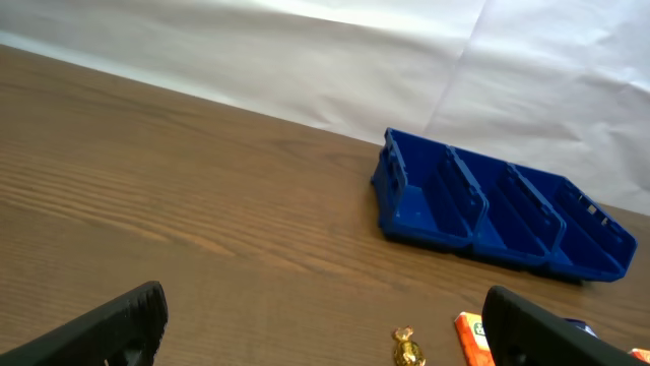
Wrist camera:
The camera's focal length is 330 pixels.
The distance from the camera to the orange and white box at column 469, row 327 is 12 inches.
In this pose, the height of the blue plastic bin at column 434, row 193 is 3 inches.
